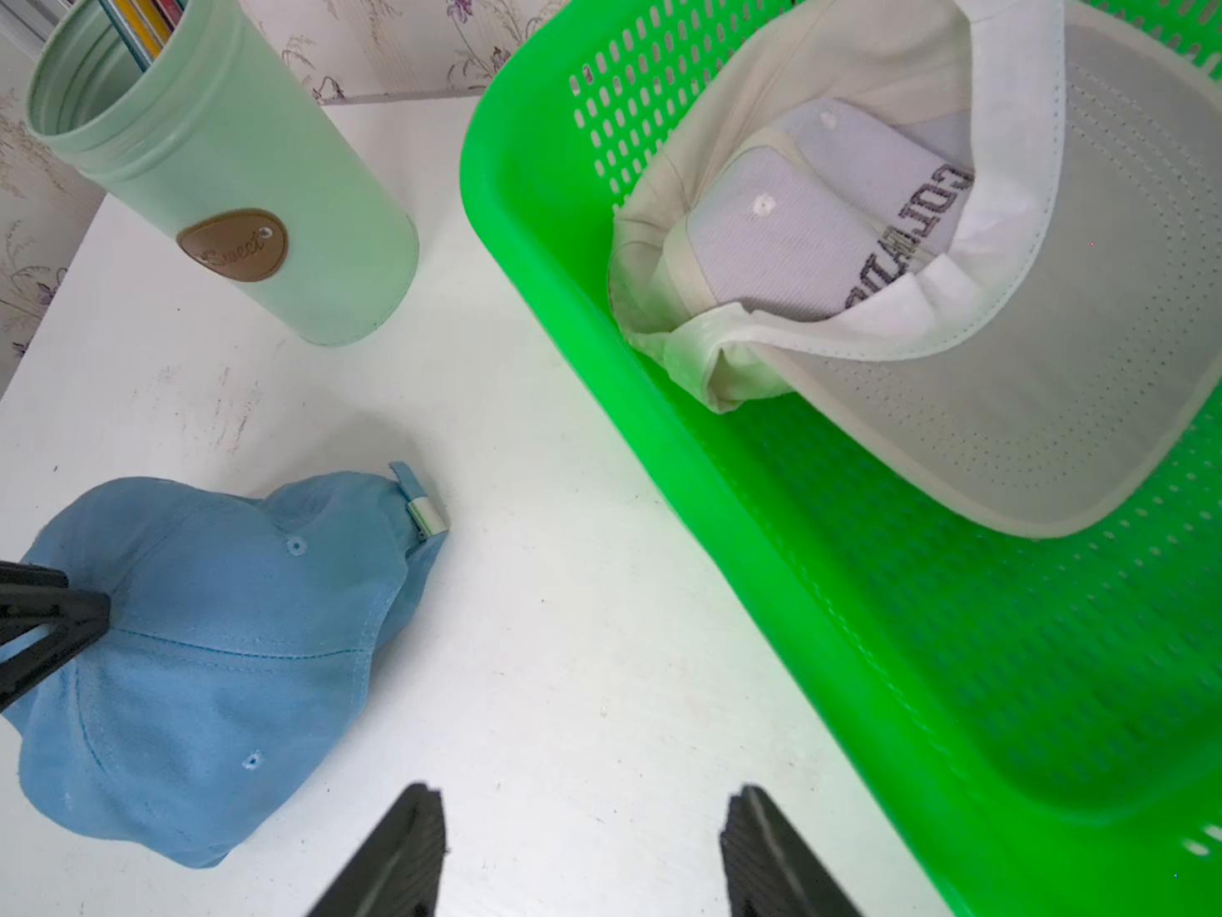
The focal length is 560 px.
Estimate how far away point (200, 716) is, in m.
0.206
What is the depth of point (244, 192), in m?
0.267
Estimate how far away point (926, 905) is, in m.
0.196
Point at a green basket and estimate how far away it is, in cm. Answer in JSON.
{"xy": [1090, 705], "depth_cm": 19.3}
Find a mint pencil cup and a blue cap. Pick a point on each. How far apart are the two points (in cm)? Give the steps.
Mint pencil cup: at (209, 140), depth ≈ 24.6 cm
Blue cap: at (186, 722), depth ≈ 20.5 cm
Gap in the image plane ≈ 22.4 cm
Depth gap = 24.6 - 20.5 = 4.1 cm
Straight-line distance = √(gap in the image plane² + depth gap²) = √(22.4² + 4.1²) = 22.8 cm
